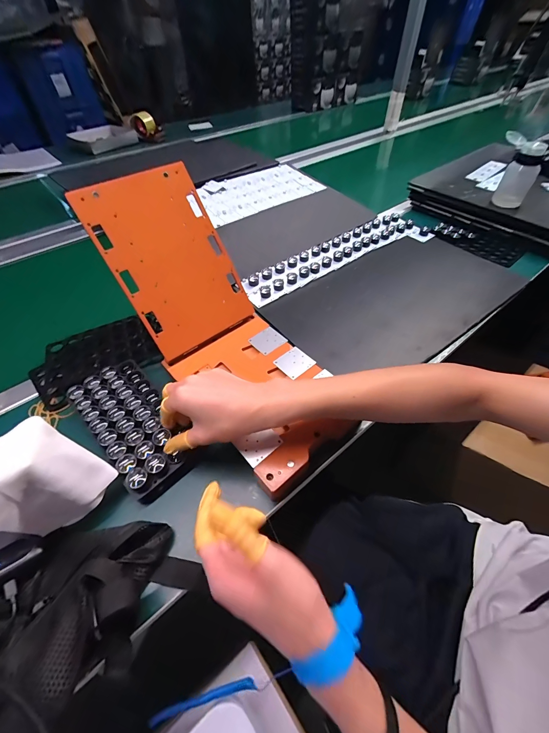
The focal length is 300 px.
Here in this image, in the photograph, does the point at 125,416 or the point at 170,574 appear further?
the point at 125,416

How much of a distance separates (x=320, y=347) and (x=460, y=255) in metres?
0.42

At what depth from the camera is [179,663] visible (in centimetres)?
47.1

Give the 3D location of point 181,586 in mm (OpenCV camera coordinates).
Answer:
(-92, 218, 300)

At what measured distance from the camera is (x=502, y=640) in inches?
11.92

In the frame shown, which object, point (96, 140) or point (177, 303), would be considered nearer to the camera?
point (177, 303)

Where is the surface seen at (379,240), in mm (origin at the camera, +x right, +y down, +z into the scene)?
(236, -283, 683)

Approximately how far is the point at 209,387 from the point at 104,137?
1.41m

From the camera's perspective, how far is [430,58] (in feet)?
4.12

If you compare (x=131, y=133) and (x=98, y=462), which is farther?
(x=131, y=133)

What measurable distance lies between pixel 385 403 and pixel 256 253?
577mm

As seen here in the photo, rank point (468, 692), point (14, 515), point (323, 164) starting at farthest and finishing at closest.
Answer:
point (323, 164)
point (468, 692)
point (14, 515)

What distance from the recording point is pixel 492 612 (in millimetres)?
351

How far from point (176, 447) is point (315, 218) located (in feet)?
2.32

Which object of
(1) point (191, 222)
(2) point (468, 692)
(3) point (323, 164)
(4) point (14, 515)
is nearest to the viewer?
(4) point (14, 515)

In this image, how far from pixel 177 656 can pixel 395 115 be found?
172.4 cm

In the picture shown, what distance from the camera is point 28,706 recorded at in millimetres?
231

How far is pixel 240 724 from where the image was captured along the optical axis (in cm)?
32.6

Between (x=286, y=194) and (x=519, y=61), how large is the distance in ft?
2.24

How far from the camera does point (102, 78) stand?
166.4cm

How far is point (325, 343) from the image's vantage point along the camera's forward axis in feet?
1.66

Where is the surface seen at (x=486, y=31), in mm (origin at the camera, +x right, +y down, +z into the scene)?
(822, -1299, 1178)

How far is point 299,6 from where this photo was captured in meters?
1.12
